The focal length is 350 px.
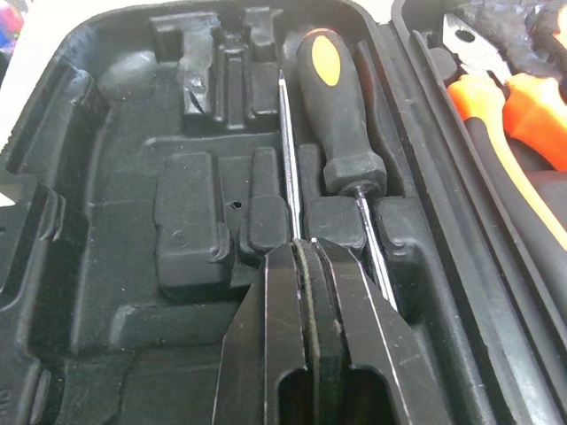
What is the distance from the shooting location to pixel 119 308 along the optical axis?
11.5 cm

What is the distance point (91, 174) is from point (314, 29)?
12.9cm

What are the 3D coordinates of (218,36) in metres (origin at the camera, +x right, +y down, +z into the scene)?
(-0.033, -0.090, 0.174)

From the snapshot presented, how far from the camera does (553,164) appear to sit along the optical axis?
0.454 ft

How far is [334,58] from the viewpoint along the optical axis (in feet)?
0.49

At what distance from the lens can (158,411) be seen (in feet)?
0.30

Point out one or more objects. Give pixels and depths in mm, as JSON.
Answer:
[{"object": "thin screwdriver", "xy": [287, 150], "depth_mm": 135}]

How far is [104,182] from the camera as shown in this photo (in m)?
0.14

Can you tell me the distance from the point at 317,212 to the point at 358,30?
10.0cm

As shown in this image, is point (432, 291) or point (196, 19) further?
point (196, 19)

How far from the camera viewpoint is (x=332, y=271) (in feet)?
0.25

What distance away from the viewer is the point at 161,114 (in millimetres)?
165

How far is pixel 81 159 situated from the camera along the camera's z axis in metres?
0.14

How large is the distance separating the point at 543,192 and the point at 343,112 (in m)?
0.08

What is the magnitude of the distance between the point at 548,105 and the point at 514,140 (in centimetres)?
1.7

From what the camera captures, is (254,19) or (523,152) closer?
(523,152)

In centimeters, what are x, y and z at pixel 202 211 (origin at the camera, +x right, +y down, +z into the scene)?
(-2.7, -0.1, 11.8)

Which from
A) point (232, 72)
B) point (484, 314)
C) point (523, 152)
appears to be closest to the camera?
point (484, 314)
